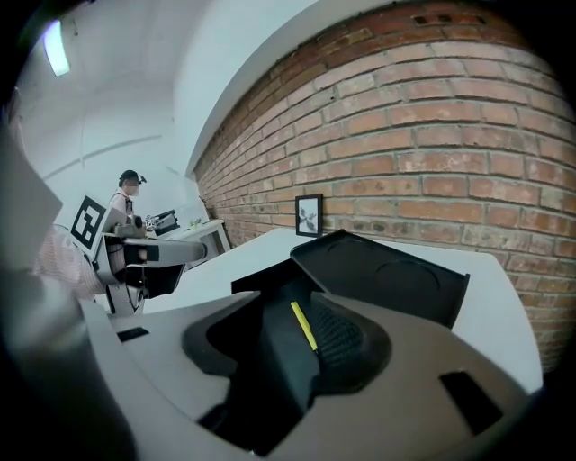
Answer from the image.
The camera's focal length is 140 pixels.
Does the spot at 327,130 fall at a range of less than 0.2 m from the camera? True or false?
false

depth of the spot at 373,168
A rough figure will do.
~31 cm

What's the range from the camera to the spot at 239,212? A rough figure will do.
~94 cm

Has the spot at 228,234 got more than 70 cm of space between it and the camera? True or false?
true

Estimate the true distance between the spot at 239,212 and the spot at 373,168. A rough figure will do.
~86 cm

